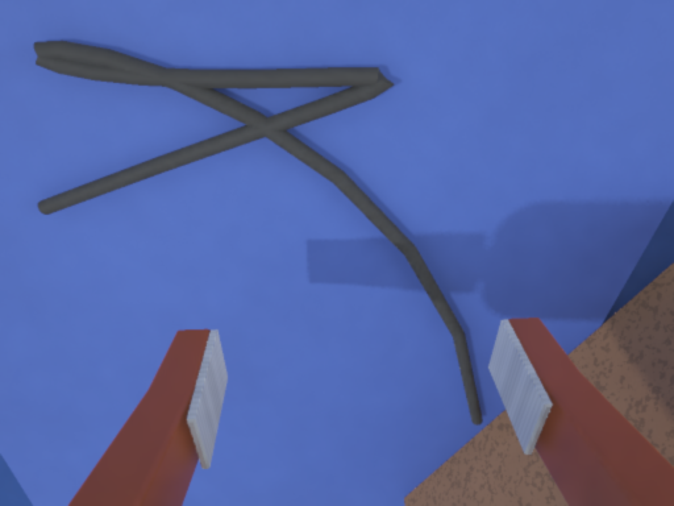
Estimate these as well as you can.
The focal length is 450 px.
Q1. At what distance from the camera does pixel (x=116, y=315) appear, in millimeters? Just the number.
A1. 182

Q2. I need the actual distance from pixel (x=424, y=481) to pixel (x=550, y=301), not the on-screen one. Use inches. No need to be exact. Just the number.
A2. 5

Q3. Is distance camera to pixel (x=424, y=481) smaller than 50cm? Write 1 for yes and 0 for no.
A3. 1

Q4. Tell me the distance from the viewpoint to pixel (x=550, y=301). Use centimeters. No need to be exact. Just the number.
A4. 17

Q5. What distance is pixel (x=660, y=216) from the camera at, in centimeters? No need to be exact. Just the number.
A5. 15

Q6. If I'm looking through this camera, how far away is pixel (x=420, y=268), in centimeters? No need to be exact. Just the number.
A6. 16

